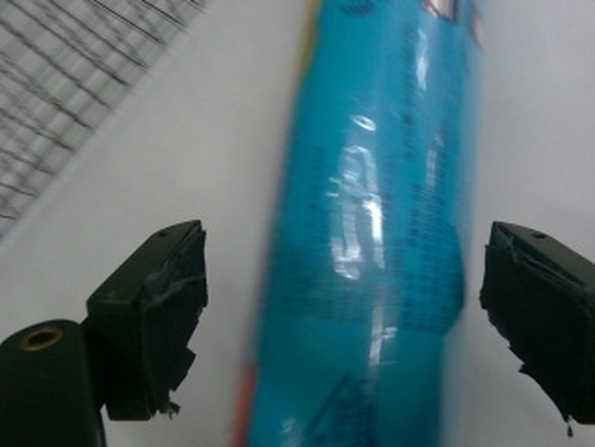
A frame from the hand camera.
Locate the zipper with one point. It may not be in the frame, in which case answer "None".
None

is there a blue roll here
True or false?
True

